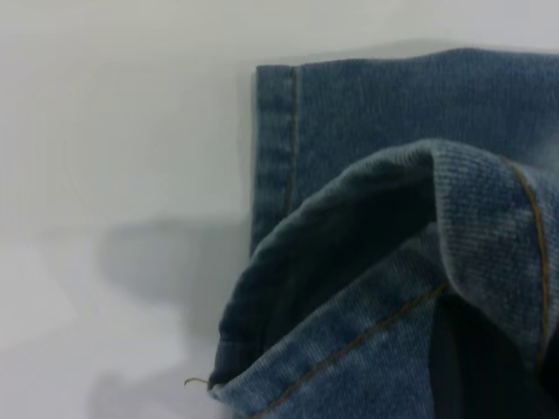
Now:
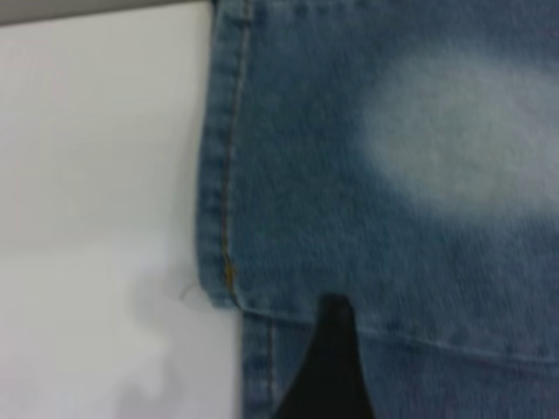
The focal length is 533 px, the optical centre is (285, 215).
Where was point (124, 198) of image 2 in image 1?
[117, 126]
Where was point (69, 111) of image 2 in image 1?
[61, 14]
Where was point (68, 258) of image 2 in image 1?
[43, 189]
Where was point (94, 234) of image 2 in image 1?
[77, 163]
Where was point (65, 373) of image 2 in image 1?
[28, 323]
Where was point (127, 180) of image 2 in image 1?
[122, 104]
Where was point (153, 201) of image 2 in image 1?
[151, 133]
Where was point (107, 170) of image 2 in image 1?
[100, 90]
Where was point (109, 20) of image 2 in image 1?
out of view
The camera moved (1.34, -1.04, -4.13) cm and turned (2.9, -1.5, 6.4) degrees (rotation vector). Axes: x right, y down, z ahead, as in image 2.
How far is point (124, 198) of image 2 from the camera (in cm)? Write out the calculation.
Match in image 1: (117, 126)
Lens distortion: small
Without the rotation = (117, 126) rotated by (-2.9, 1.5, -6.4) degrees = (126, 172)
Disparity in y = 172 - 198 = -26 px
Pixels from centre = 172 - 215 = -43 px
Depth = (focal length * move down - pixels from centre * move ahead) / disparity = (533 * (-1.04) - (-43) * (-4.13)) / (-26) = (-554.32 - 177.59) / (-26) = -731.91 / (-26) = 28.2 cm
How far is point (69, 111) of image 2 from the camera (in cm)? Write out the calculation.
Match in image 1: (61, 14)
Lens distortion: small
Without the rotation = (61, 14) rotated by (-2.9, 1.5, -6.4) degrees = (62, 71)
Disparity in y = 71 - 111 = -40 px
Pixels from centre = 71 - 215 = -144 px
Depth = (focal length * move down - pixels from centre * move ahead) / disparity = (533 * (-1.04) - (-144) * (-4.13)) / (-40) = (-554.32 - 594.72) / (-40) = -1149.04 / (-40) = 28.7 cm
